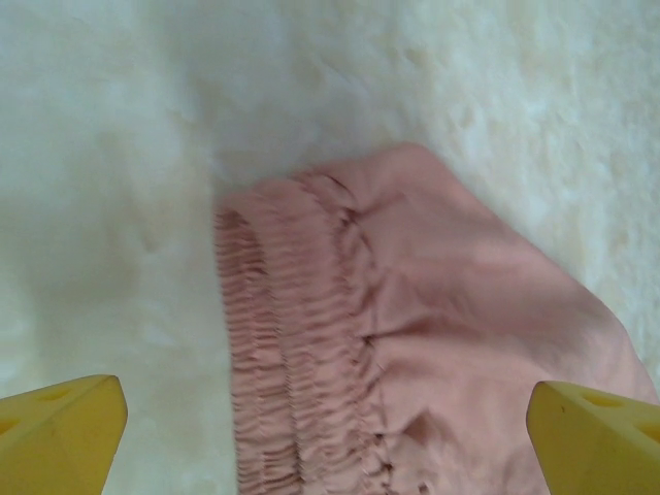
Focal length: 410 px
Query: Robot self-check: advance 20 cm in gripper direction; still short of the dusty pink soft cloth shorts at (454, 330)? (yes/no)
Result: no
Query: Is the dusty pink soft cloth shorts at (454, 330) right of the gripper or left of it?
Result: right
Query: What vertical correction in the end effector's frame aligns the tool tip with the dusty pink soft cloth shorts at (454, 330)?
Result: 4.1 cm down
